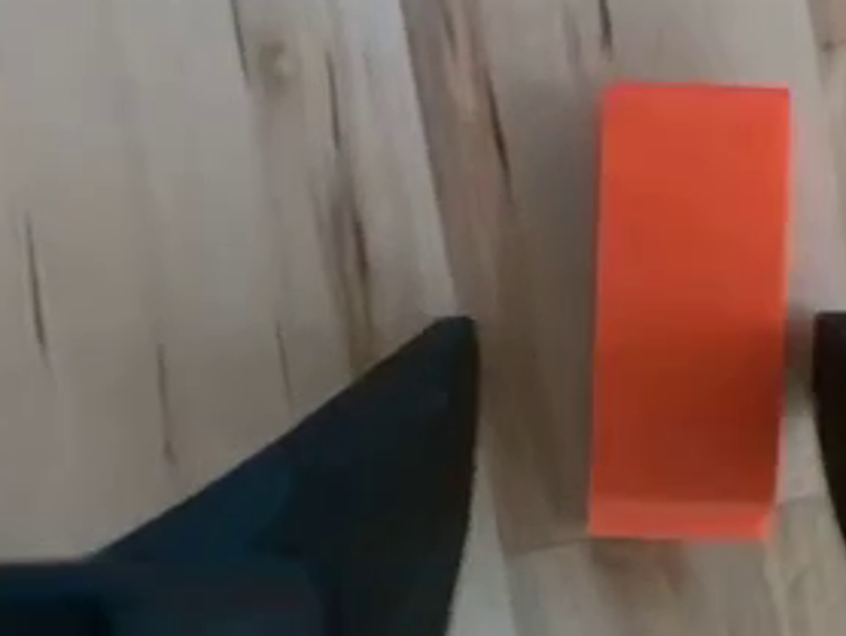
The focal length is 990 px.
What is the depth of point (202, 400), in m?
0.10
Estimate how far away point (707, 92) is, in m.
0.09
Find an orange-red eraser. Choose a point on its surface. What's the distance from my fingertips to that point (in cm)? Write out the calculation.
Where the fingertips would meet: at (657, 356), depth ≈ 10.9 cm
Orange-red eraser: at (686, 308), depth ≈ 9.0 cm
Forward = object depth - fingertip depth = 9.0 - 10.9 = -1.9 cm
Right of the fingertips ≈ 0.1 cm
Down from the fingertips ≈ -0.8 cm
Distance = sqrt(forward^2 + right^2 + down^2) = sqrt((-1.9)^2 + 0.1^2 + (-0.8)^2) = 2.1 cm
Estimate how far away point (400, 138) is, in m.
0.10
